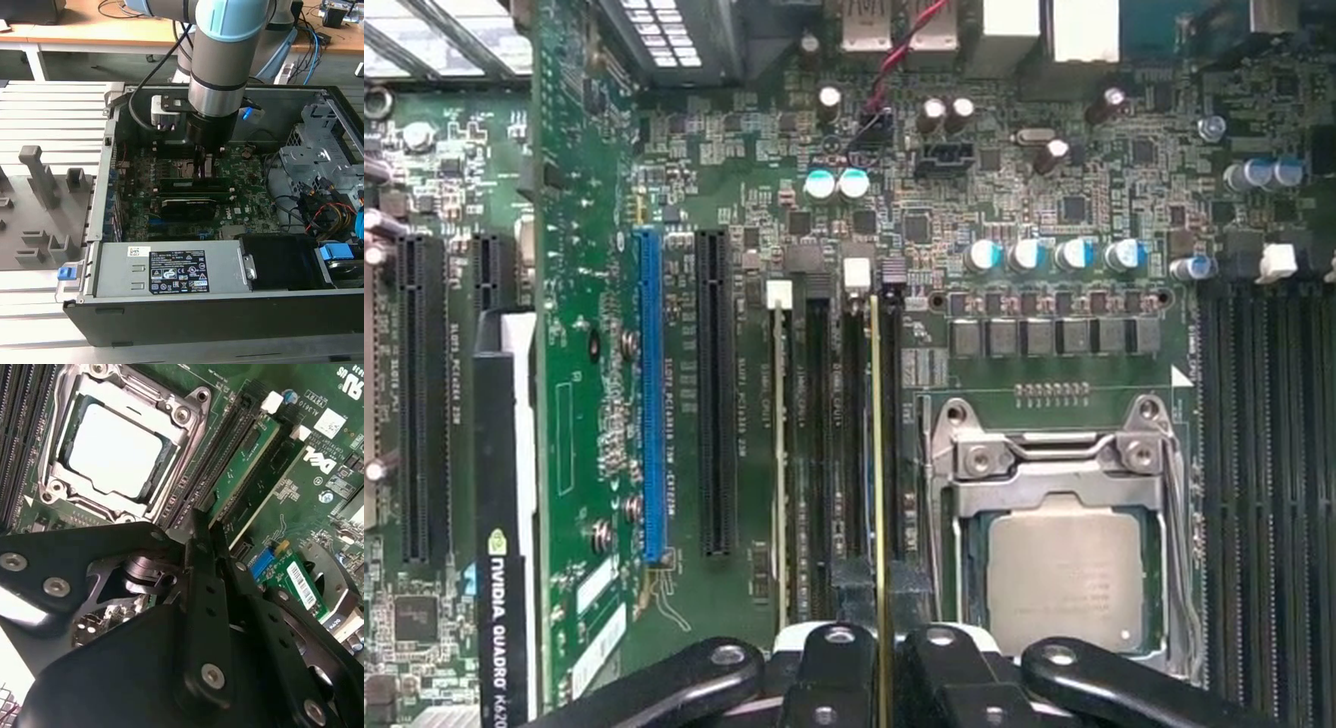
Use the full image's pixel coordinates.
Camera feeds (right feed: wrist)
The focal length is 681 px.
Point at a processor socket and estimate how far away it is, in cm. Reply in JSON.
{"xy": [1069, 570], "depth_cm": 18.8}
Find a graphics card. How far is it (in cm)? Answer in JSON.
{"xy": [503, 562], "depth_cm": 12.3}
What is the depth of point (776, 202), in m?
0.194
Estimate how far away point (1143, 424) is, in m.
0.195
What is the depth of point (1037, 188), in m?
0.196
